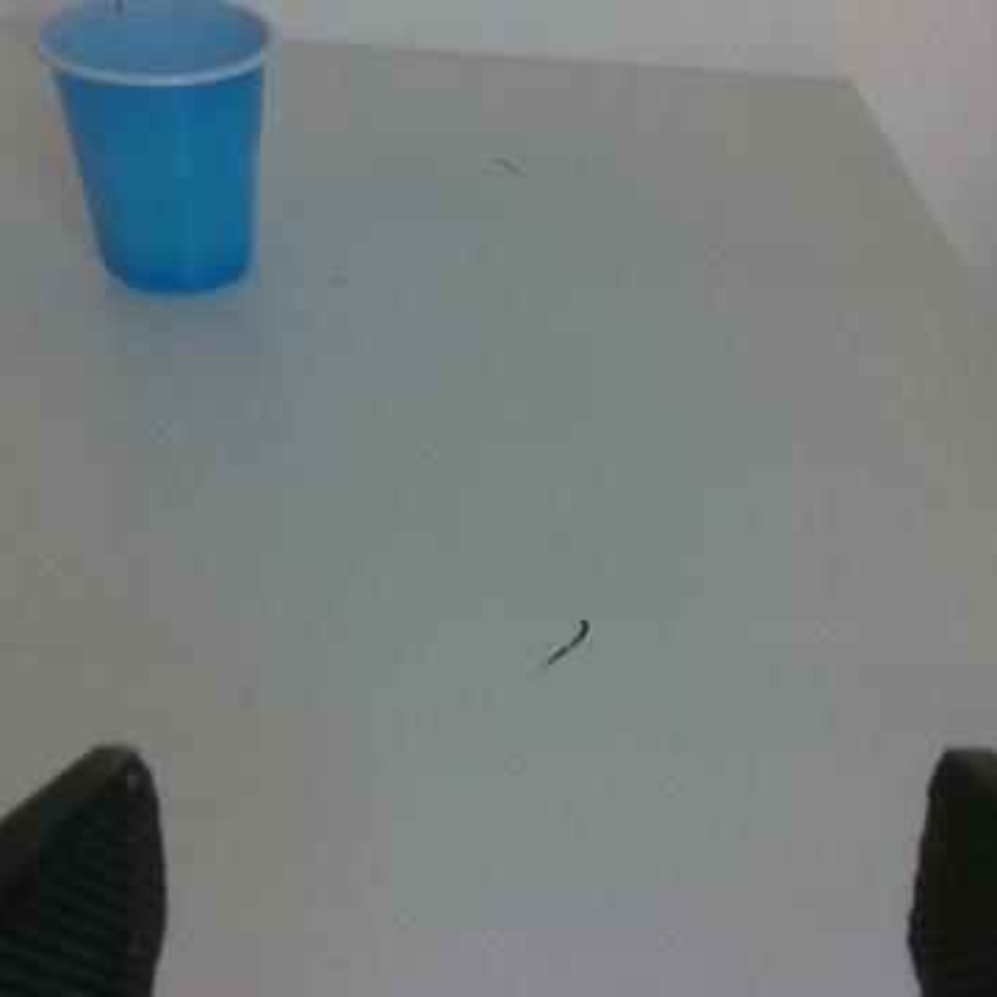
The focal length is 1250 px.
* **required lateral move for the cup:** Left
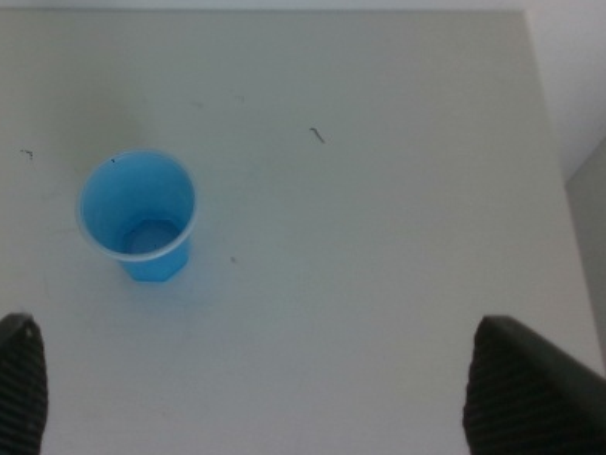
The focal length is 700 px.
* **required lateral move for the cup:** Left
